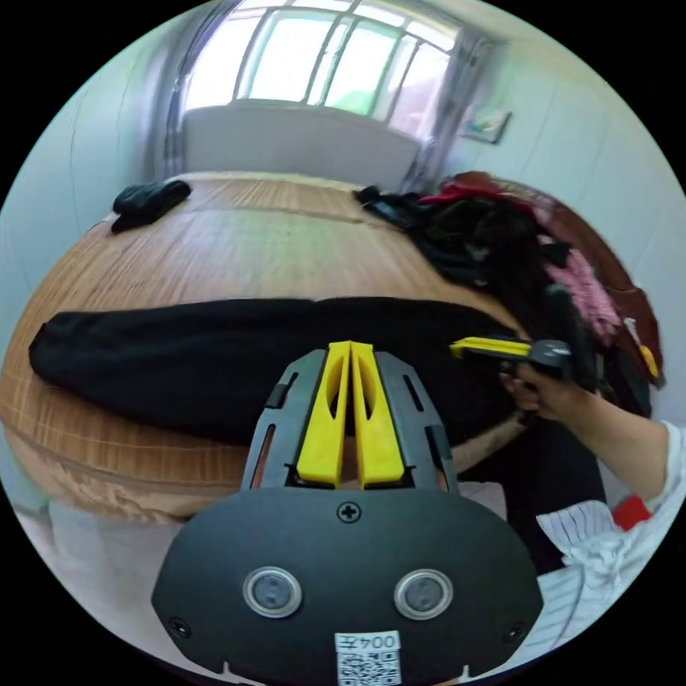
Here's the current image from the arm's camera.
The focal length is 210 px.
**Work out which of pixel (252, 302) and pixel (200, 328) is closer to the camera.**
pixel (200, 328)

**Work out which of pixel (451, 355) and pixel (384, 168) is closer to the camera.**
pixel (451, 355)

**Work out which of pixel (428, 273) and pixel (443, 485) is closer to the camera.**
pixel (443, 485)

**Depth of pixel (368, 466) from the viewer, in centimetres? Just the number.**
6.2

**How far is it from pixel (200, 328) over to pixel (384, 168), in centimetres? Just the number.**
250.2

